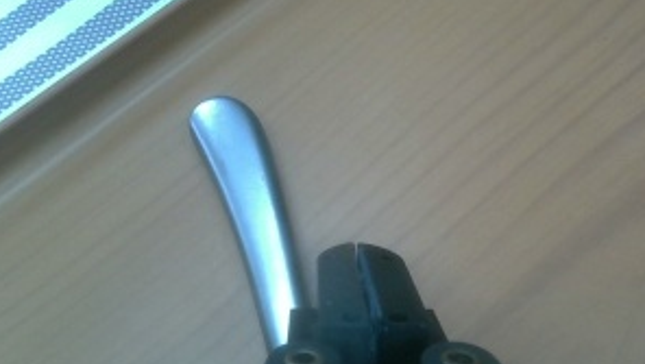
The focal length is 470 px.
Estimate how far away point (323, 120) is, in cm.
13.4
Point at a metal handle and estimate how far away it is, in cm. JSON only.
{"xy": [227, 131], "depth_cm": 12.8}
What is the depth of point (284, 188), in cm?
12.7
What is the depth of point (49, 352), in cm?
11.3
